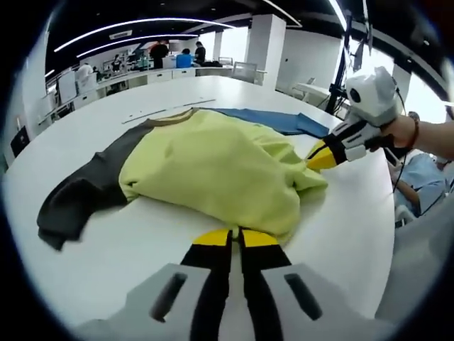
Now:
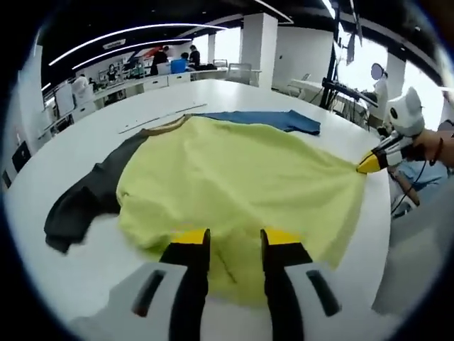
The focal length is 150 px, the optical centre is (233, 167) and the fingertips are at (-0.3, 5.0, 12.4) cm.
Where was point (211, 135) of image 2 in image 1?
[220, 130]
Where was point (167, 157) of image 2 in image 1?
[174, 150]
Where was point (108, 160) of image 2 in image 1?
[110, 149]
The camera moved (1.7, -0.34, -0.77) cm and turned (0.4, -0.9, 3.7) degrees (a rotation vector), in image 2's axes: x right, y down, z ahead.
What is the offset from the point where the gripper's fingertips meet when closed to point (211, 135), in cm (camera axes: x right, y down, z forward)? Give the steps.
Same point in image 1: (220, 130)
Lens distortion: small
Without the rotation = (220, 130) rotated by (-0.4, 0.9, -3.7) degrees = (220, 132)
Disparity in x = 220 - 211 = 9 px, too small to triangulate
Depth by eye ≈ 27.5 cm
Right of the camera = (x - centre x) · depth / focal length = (211 - 233) · 27.5 / 150 = -4.0 cm
Down from the camera = (y - centre y) · depth / focal length = (135 - 167) · 27.5 / 150 = -5.9 cm
Offset = (right, down, depth) - fingertips = (-4.0, -5.9, 27.5) - (-0.3, 5.0, 12.4) = (-3.7, -10.9, 15.1) cm
Between the fingers? no
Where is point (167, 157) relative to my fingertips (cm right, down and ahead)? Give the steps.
Same point in image 1: (174, 150)
Lens distortion: small
Without the rotation = (174, 150) rotated by (-0.4, 0.9, -3.7) degrees = (176, 155)
Disparity in x = 176 - 167 = 9 px, too small to triangulate
Depth by eye ≈ 21.7 cm
Right of the camera ≈ -10.4 cm
Down from the camera ≈ -1.6 cm
Offset = (right, down, depth) - fingertips = (-10.4, -1.6, 21.7) - (-0.3, 5.0, 12.4) = (-10.1, -6.6, 9.3) cm
Between the fingers? no
